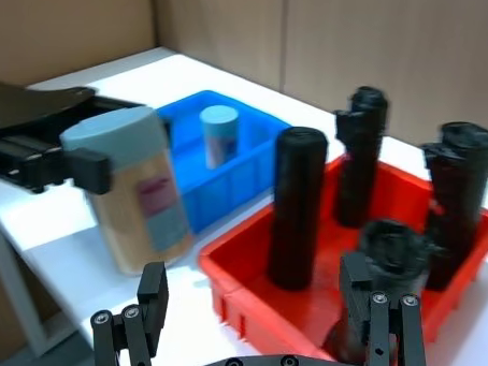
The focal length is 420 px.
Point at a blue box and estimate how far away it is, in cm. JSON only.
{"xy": [213, 192], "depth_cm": 46.6}
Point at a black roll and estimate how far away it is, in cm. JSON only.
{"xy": [301, 146], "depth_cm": 33.2}
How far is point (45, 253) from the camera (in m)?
0.45
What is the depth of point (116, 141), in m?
0.20
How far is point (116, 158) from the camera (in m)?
0.20
